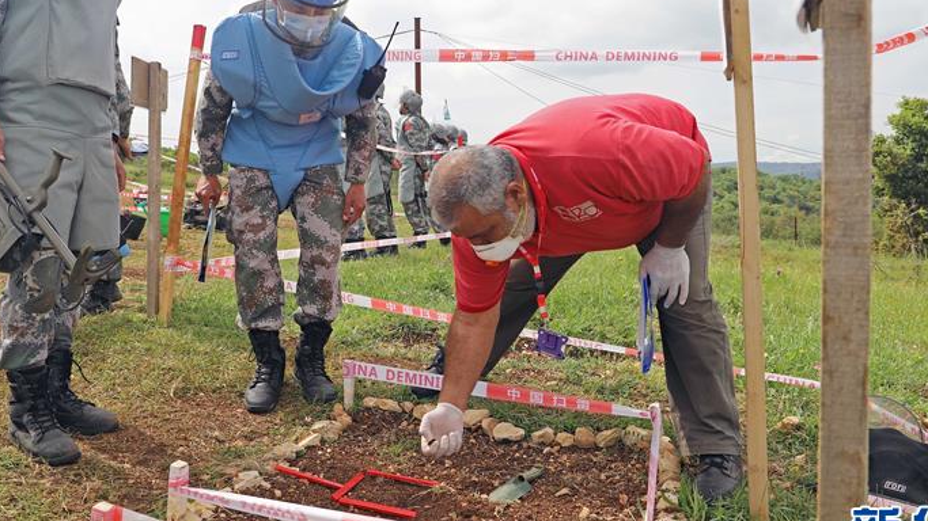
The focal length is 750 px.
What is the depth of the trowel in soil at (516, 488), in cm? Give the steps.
Opposite edges: (491, 503), (544, 469)
Physical size ≈ 24.3 cm
Apparent size = √((544 − 491)² + (503 − 469)²) = 63 px
Distance = focal length × physical size ÷ apparent size = 750 × 24.3 ÷ 63 = 289.3 cm
